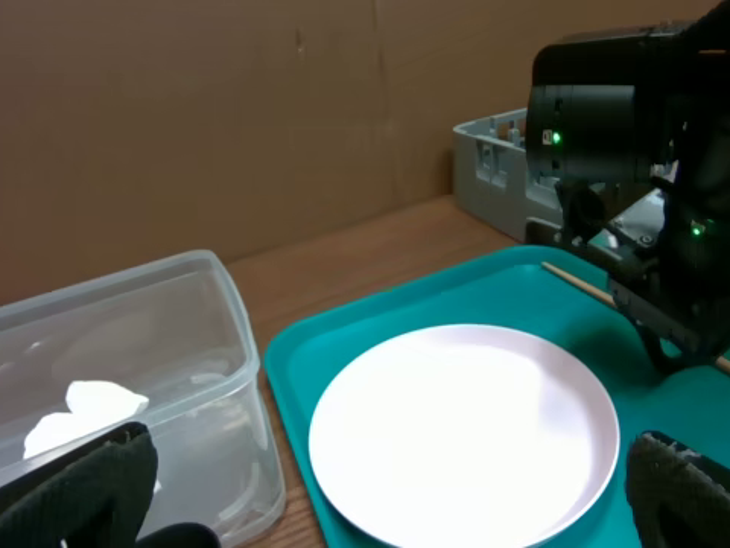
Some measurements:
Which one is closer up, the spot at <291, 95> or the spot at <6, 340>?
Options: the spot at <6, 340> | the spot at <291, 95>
the spot at <6, 340>
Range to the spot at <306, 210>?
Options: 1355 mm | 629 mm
629 mm
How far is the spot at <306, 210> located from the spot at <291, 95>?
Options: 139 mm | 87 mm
139 mm
